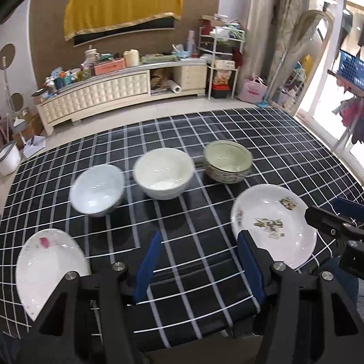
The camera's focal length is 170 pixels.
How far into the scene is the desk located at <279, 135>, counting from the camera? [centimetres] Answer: 50.8 cm.
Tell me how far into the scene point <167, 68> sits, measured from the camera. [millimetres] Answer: 1592 mm.
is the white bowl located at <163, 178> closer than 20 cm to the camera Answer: No.
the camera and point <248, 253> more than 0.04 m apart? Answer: Yes.
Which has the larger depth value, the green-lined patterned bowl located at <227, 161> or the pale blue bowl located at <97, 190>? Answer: The green-lined patterned bowl.
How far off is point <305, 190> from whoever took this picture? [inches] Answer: 13.9 in.
